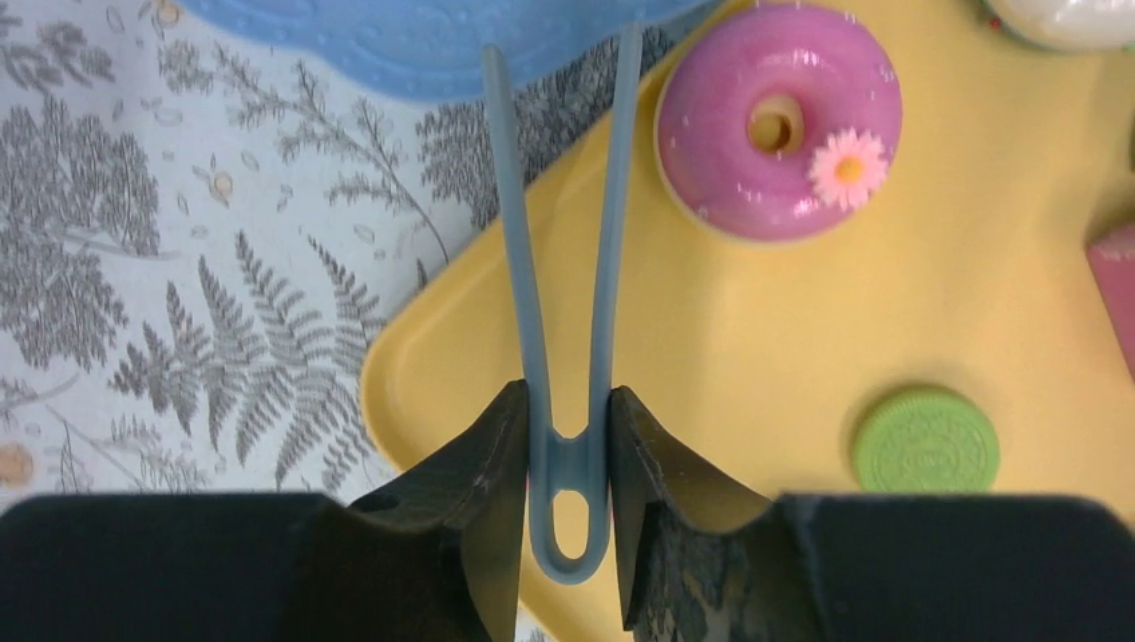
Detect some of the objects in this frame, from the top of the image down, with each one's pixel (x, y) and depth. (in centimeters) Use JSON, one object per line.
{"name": "purple toy donut", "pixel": [780, 122], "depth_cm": 18.1}
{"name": "yellow tray", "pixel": [968, 272], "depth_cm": 18.4}
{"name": "green round disc", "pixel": [922, 439], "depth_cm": 18.6}

